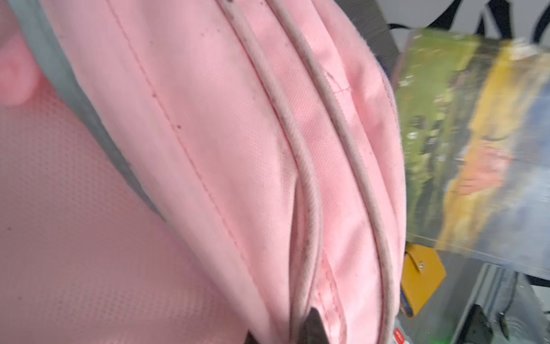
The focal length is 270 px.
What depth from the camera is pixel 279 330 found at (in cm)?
7.7

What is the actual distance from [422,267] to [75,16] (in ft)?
1.529

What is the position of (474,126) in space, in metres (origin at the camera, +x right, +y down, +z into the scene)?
(0.136, -0.029, 0.177)

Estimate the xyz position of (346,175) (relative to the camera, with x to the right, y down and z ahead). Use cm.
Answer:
(2.5, 0.1, 9.2)

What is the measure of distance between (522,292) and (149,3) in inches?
32.38

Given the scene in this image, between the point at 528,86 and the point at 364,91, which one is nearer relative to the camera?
the point at 364,91

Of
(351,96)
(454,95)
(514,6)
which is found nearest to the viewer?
(351,96)

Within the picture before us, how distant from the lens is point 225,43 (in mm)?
80

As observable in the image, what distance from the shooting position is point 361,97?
0.118 meters

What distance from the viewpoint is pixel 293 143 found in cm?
8.3

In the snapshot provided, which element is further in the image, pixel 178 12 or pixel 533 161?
pixel 533 161

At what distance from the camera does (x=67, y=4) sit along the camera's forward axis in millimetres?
71

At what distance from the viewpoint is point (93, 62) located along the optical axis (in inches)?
2.77

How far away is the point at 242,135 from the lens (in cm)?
7.6

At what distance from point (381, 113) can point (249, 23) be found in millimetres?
66

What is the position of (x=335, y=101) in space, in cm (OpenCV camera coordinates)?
(2.2, -2.3, 9.4)

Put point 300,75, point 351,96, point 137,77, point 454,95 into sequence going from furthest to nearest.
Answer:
point 454,95
point 351,96
point 300,75
point 137,77

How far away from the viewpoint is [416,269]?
395mm

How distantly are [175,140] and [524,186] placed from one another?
0.228 meters

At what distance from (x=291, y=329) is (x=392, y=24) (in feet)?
2.082

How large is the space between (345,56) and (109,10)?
9.0 centimetres

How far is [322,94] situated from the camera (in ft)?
0.307

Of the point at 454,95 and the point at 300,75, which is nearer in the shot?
the point at 300,75
